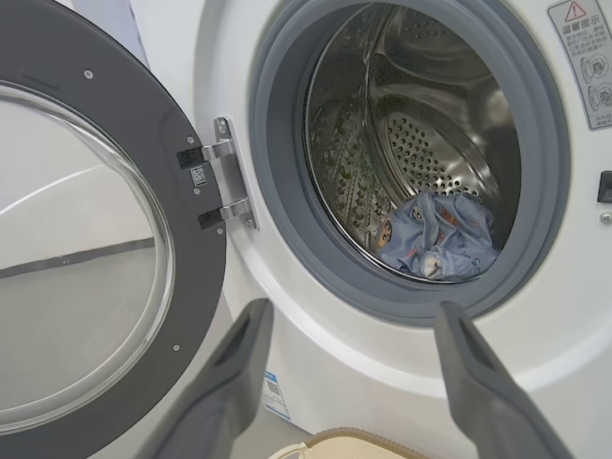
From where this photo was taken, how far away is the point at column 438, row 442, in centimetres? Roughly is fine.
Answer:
It's 43cm away.
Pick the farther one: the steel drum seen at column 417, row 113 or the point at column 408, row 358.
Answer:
The steel drum seen at column 417, row 113 is deeper.
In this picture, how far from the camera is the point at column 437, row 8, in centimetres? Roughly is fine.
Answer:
27cm or so.
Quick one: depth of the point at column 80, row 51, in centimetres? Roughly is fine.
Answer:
39cm from the camera.
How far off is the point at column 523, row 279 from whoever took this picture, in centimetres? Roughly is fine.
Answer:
The depth is 31cm.
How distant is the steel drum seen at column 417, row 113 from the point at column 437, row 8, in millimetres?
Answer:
It's about 387mm.
